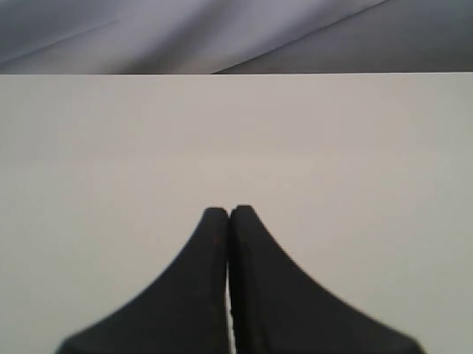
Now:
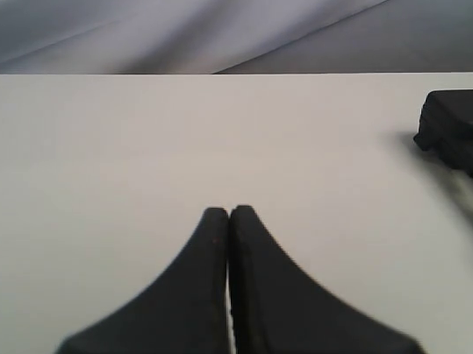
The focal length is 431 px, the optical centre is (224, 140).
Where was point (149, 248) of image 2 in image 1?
[150, 247]
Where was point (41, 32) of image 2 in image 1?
[40, 32]
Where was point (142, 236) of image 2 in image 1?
[143, 235]
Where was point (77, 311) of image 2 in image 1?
[78, 311]
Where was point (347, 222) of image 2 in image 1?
[349, 221]
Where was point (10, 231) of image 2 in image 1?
[9, 231]
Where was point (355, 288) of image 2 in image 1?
[359, 288]
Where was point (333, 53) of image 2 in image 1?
[333, 53]
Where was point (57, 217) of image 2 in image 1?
[57, 217]
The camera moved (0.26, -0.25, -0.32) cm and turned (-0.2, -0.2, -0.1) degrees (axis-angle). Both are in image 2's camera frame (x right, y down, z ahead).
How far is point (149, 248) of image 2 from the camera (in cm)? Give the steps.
Same point in image 1: (150, 247)
Lens distortion: small
Corrected for the turn = (150, 247) rotated by (0.2, 0.2, 0.1) degrees = (151, 245)
Disparity in y = 245 − 248 = -3 px, too small to triangulate
Estimated depth ≈ 37.1 cm
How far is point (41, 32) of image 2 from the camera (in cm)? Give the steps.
Same point in image 1: (40, 32)
Lens distortion: small
Corrected for the turn = (40, 32) rotated by (0.2, 0.2, 0.1) degrees = (42, 30)
Disparity in y = 30 − 32 = -2 px, too small to triangulate
Estimated depth ≈ 90.9 cm
